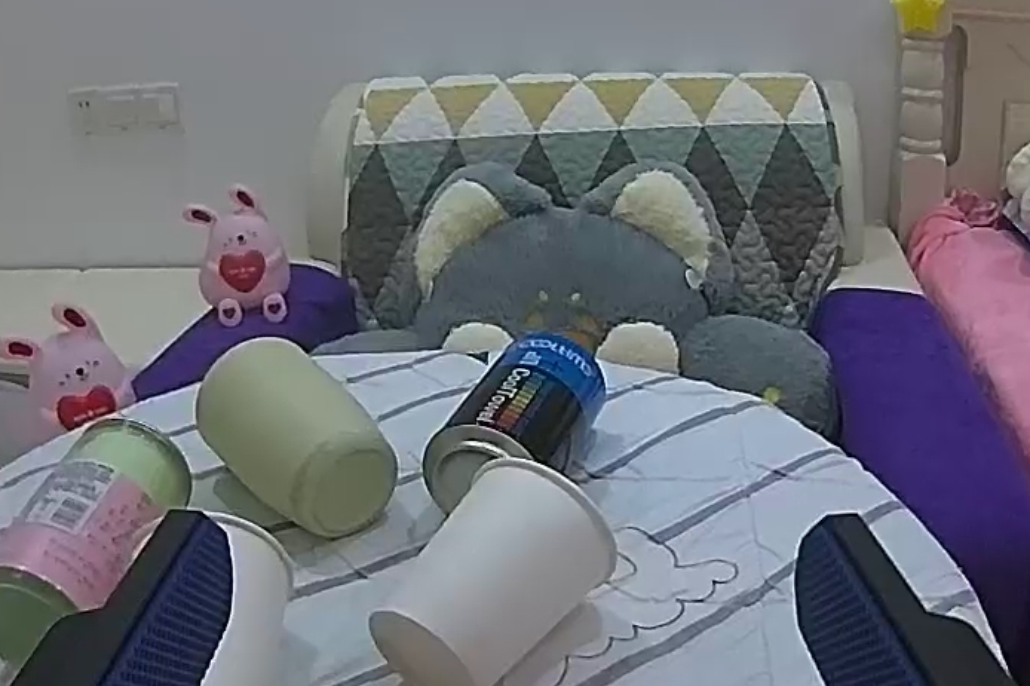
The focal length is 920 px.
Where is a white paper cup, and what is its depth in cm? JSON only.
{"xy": [512, 562], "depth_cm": 33.1}
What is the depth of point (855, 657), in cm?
9.8
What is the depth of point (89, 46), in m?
1.413
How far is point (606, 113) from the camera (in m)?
1.179
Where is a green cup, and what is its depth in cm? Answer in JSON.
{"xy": [299, 441], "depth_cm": 42.3}
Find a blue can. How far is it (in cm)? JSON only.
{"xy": [545, 388], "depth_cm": 45.1}
